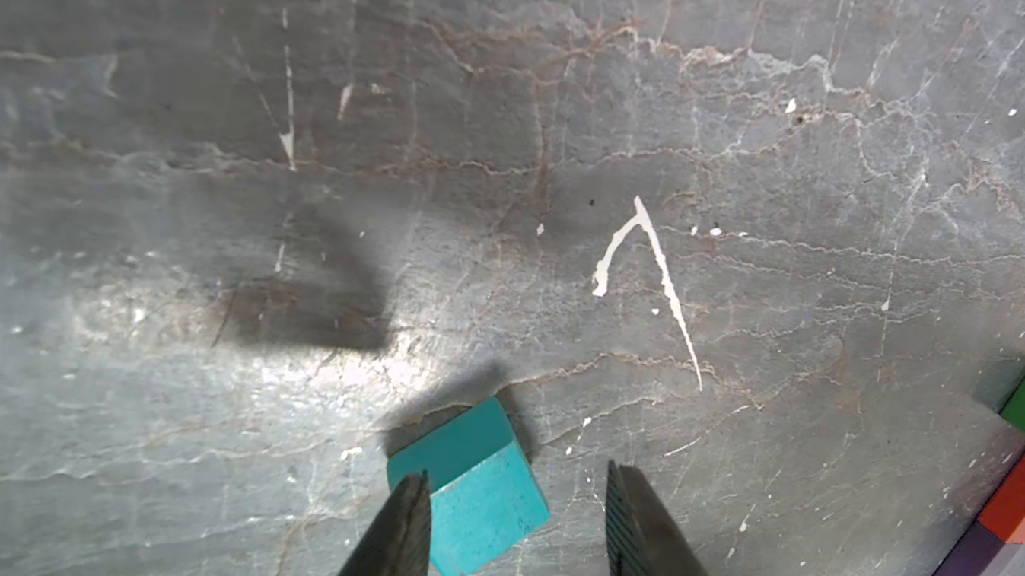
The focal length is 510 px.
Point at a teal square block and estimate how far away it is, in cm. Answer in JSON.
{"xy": [488, 507], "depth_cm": 11.7}
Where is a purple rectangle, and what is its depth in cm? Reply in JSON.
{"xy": [980, 555], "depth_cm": 28.1}
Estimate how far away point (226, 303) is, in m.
0.095
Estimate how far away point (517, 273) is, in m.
0.116
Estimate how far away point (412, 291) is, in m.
0.108
